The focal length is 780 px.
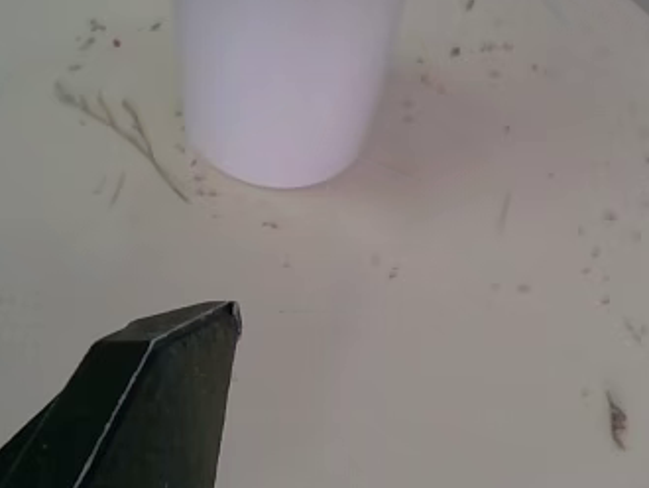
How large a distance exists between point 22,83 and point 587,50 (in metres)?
0.26

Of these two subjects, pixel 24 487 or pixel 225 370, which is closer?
pixel 24 487

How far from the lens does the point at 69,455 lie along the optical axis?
0.07 m

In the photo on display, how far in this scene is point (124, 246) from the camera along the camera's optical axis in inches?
11.34

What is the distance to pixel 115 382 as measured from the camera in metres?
0.07

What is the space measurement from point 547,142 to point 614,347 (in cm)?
10.2

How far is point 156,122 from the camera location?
1.046 ft

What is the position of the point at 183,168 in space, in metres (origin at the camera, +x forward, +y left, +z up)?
(0.309, 0.053, 0.029)

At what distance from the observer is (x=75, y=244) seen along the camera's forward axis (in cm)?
28.6

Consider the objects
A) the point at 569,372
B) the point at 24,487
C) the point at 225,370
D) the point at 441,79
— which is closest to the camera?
the point at 24,487

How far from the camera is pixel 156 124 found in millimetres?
318

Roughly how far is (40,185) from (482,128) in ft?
0.60

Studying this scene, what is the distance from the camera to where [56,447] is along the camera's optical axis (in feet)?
0.22

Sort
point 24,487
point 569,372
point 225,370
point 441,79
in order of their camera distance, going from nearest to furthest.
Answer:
1. point 24,487
2. point 225,370
3. point 569,372
4. point 441,79

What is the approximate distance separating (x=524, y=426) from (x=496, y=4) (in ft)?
0.73

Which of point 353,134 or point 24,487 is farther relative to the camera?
point 353,134

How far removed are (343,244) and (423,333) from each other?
0.153 ft

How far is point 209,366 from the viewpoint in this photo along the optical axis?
0.322 ft

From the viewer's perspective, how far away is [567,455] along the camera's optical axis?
0.886 ft

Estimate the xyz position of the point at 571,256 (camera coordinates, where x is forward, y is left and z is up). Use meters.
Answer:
(0.316, -0.103, -0.005)

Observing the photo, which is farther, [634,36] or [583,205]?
[634,36]

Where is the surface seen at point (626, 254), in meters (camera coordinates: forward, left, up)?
(0.321, -0.129, -0.004)

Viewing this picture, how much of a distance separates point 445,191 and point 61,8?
18.0 centimetres
